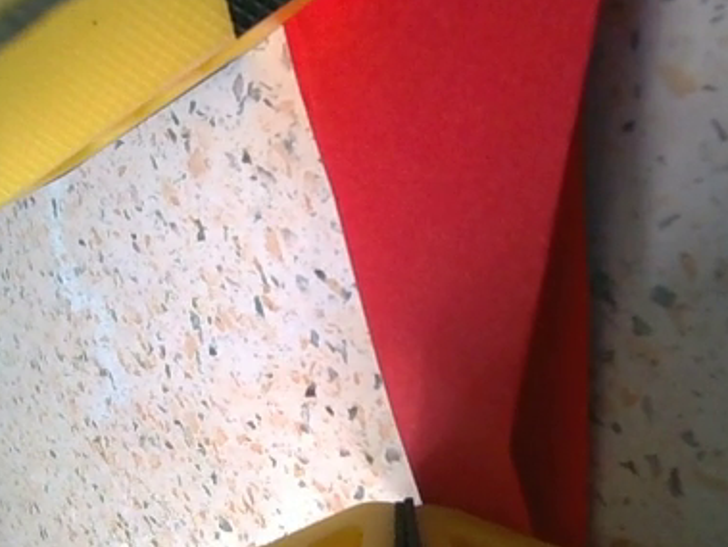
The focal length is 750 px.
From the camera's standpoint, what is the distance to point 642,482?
0.074 m

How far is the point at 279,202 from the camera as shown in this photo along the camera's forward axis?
0.106 meters

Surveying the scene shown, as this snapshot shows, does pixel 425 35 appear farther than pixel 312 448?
No

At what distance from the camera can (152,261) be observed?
13.9 centimetres

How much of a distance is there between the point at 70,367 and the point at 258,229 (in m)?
0.098

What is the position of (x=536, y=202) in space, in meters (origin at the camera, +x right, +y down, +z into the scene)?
(0.016, -0.007, 0.071)

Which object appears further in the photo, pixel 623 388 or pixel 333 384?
pixel 333 384

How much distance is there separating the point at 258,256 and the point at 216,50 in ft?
0.135

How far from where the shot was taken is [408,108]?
7.9cm

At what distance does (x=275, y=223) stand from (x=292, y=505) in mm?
49

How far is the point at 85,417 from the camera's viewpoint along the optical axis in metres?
0.186

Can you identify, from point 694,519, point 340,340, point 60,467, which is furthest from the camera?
point 60,467

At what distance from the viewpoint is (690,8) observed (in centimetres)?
5.9

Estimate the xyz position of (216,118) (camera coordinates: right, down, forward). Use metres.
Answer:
(-0.022, -0.023, 0.112)

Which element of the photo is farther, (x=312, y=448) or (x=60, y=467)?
(x=60, y=467)

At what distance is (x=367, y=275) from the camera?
90 millimetres

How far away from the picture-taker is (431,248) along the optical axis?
3.22 inches

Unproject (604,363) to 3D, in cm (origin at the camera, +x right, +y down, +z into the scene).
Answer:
(2.4, 0.9, 7.4)

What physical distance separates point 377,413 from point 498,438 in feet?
0.078

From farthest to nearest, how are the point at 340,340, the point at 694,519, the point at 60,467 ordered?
the point at 60,467, the point at 340,340, the point at 694,519

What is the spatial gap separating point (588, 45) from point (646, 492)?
0.143 feet

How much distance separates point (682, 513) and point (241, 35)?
6.4 cm

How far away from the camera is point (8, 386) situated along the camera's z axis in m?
0.228
